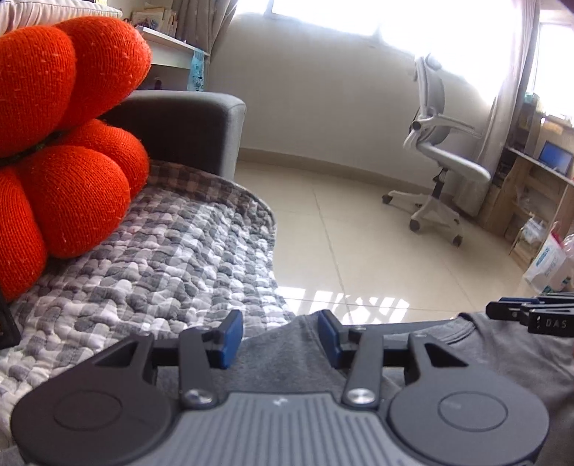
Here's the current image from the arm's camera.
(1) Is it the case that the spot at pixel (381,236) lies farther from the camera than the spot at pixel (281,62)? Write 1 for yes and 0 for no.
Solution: 0
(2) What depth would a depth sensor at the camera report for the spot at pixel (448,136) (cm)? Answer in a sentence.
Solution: The distance from the camera to the spot at pixel (448,136) comes out to 175 centimeters.
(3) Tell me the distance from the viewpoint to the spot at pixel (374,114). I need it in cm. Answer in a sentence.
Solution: The spot at pixel (374,114) is at a depth of 176 centimeters.
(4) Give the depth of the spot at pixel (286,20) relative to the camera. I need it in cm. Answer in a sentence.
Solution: The distance between the lens and the spot at pixel (286,20) is 143 centimeters.
